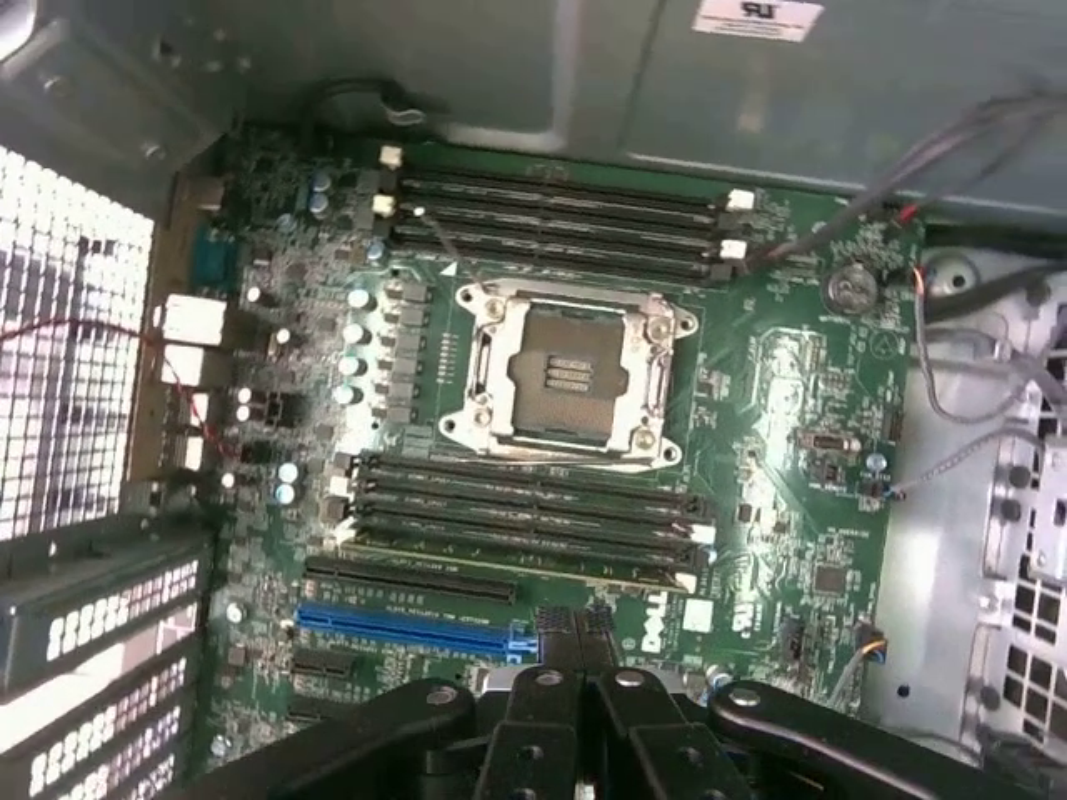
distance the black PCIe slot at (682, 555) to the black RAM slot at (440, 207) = 179 millimeters
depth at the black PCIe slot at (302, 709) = 277 millimeters
